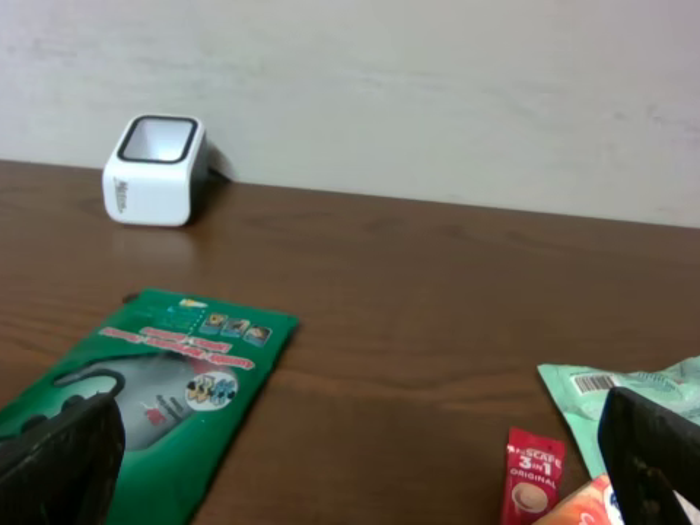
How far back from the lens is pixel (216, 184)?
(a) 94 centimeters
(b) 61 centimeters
b
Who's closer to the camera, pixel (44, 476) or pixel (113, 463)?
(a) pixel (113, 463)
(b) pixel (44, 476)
b
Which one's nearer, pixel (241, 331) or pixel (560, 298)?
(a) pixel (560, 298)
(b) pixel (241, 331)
b
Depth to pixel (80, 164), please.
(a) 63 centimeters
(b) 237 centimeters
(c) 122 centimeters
a
